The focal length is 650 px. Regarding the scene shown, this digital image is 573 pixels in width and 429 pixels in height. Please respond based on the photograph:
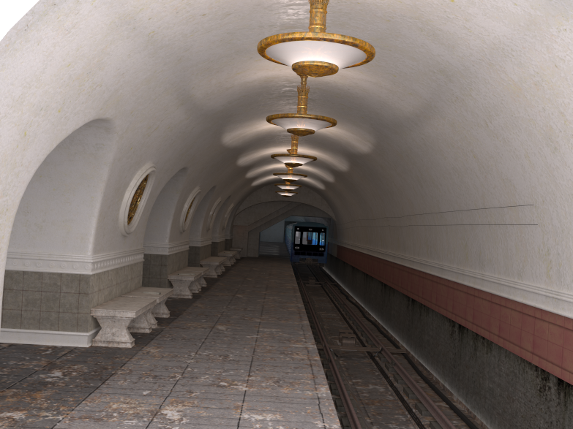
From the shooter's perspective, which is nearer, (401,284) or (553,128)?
(553,128)

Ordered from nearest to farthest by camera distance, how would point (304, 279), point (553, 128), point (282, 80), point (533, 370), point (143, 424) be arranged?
point (143, 424), point (553, 128), point (533, 370), point (282, 80), point (304, 279)

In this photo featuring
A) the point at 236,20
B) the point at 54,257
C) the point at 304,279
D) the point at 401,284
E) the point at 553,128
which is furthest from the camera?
the point at 304,279

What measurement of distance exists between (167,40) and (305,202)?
26.9 metres

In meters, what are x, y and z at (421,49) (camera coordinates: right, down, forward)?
(1.47, -1.79, 7.10)

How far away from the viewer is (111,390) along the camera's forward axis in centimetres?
653

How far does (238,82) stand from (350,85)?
5.52 ft

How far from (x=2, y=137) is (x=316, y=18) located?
9.00 ft

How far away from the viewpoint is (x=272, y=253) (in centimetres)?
4073

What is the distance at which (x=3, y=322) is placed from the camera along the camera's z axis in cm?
864

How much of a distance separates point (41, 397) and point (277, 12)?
450cm

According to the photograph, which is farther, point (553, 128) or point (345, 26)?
point (345, 26)

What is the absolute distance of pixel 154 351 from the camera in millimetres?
8619

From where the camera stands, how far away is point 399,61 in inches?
308

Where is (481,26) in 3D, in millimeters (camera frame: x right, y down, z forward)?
(1733, -1673, 5818)

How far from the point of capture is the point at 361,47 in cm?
527

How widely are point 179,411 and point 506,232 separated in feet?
16.4

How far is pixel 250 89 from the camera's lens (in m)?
10.2

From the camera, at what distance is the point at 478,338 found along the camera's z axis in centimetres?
1009

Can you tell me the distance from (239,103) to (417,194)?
431cm

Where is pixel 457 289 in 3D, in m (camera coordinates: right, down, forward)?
(2.93, 1.28, 11.06)

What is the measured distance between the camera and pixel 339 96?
10720mm

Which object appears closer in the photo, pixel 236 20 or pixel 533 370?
pixel 236 20
